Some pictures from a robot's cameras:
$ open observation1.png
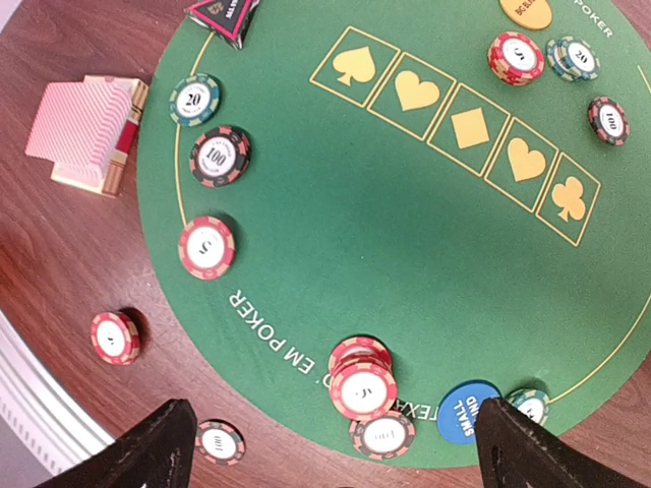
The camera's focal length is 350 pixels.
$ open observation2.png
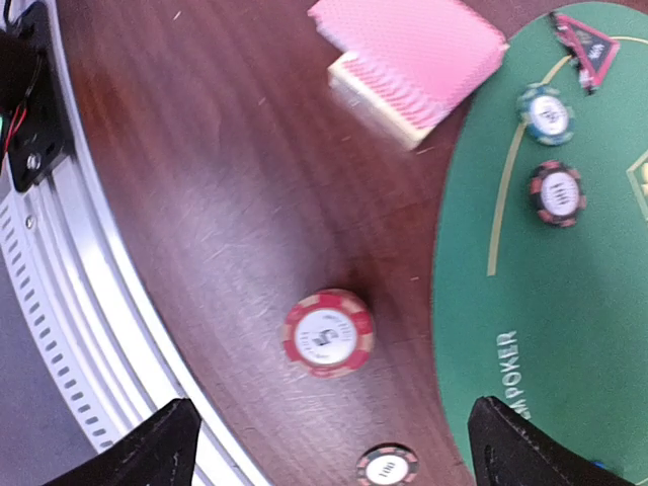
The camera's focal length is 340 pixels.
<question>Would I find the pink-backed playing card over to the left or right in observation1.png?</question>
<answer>left</answer>
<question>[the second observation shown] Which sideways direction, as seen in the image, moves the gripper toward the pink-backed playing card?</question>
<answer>right</answer>
